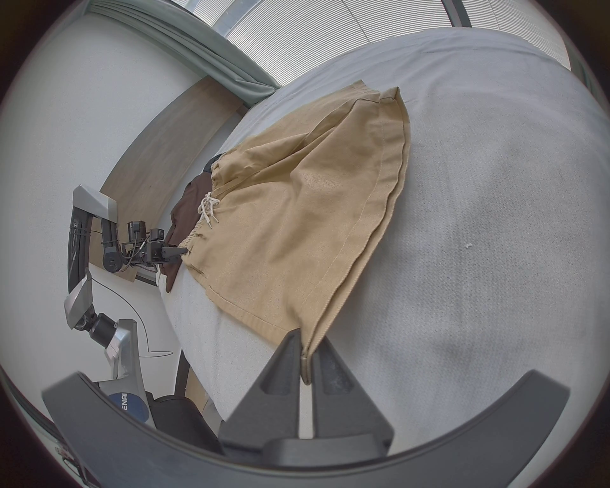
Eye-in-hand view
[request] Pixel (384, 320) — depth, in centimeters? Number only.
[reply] 9.2
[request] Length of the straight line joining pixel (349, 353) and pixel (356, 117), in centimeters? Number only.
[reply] 19.3
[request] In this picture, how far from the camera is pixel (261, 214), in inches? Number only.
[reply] 8.4
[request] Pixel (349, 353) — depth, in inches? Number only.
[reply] 3.8
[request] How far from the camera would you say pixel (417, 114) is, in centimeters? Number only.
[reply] 13.8
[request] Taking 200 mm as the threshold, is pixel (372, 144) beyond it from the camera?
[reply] No.
